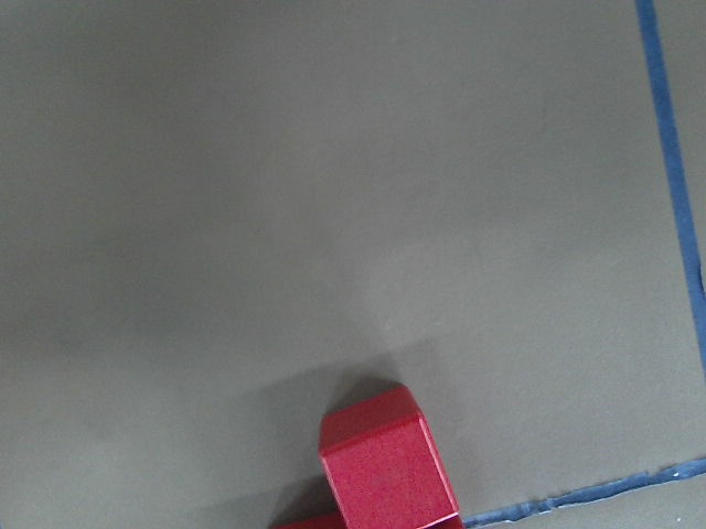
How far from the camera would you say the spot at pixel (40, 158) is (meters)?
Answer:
0.266
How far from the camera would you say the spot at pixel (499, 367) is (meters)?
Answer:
0.277
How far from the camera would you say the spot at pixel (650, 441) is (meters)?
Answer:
0.281
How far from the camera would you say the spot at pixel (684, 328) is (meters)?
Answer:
0.281
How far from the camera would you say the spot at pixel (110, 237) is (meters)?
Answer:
0.268
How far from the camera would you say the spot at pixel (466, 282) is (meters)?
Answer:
0.276
